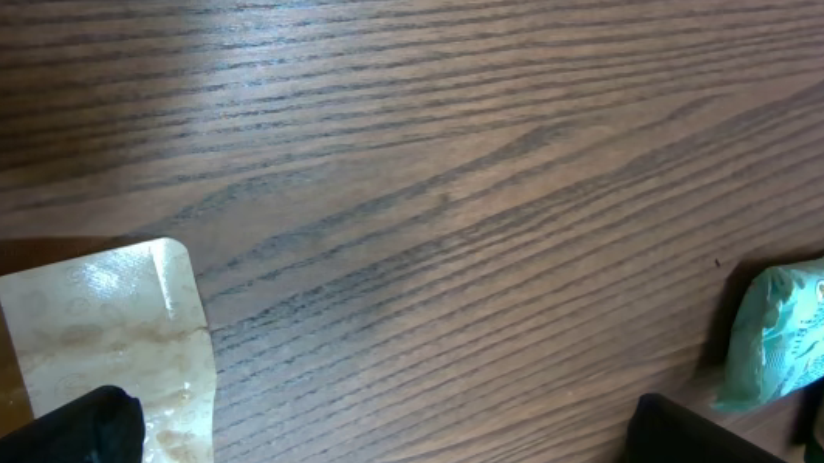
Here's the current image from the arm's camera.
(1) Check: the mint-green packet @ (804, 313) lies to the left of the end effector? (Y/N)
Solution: N.
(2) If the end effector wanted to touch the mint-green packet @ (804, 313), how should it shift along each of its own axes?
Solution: Right by 7.7 inches / down by 2.3 inches / forward by 4.7 inches.
